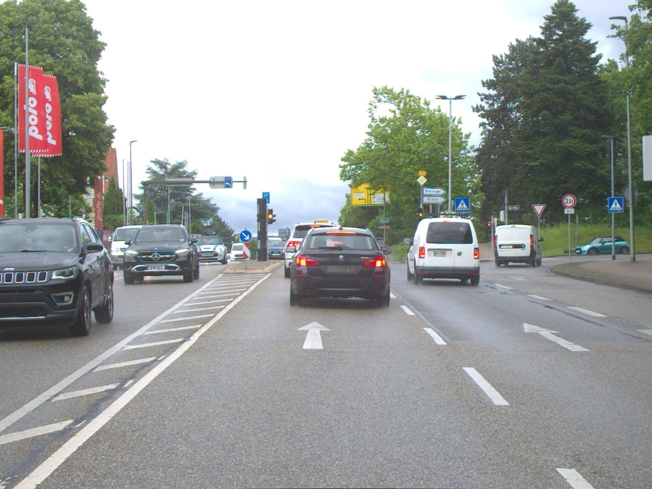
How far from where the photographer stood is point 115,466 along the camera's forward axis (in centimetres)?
876

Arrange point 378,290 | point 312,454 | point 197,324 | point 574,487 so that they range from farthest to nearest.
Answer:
point 378,290
point 197,324
point 312,454
point 574,487

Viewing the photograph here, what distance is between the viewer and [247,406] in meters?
11.6

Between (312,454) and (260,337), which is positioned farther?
(260,337)

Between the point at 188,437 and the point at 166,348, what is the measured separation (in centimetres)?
717

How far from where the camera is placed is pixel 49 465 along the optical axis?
342 inches

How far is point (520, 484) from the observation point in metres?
8.31

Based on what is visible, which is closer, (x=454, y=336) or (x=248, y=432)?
(x=248, y=432)

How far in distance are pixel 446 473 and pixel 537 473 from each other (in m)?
0.59

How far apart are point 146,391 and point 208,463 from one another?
3.81 metres

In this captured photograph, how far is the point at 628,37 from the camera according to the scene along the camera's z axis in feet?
167

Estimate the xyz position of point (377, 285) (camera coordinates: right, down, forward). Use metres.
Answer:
(0.91, 0.71, 24.41)

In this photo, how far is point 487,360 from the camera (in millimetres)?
15753

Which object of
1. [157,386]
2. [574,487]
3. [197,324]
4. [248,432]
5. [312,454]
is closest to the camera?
[574,487]

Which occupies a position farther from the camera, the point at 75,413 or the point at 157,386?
the point at 157,386

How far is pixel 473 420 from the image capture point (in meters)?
10.9

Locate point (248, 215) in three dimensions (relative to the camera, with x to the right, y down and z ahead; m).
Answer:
(-2.56, -0.94, 46.47)

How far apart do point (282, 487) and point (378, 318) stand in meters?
14.8

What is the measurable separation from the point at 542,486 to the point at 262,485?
1.66 m

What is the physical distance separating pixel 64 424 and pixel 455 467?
128 inches

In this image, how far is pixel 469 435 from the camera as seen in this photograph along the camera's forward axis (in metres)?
10.2

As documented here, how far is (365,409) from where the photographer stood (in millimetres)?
11396

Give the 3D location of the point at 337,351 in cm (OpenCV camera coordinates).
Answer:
(14, 127, 1674)
